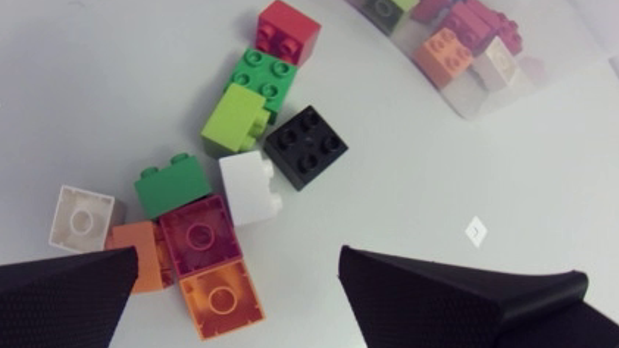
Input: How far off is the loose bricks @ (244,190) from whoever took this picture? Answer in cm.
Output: 14.5 cm
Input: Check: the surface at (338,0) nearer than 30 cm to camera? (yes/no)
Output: yes
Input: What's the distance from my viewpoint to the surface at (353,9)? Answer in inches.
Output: 8.9 in
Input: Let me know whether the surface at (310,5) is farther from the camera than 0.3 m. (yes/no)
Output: no
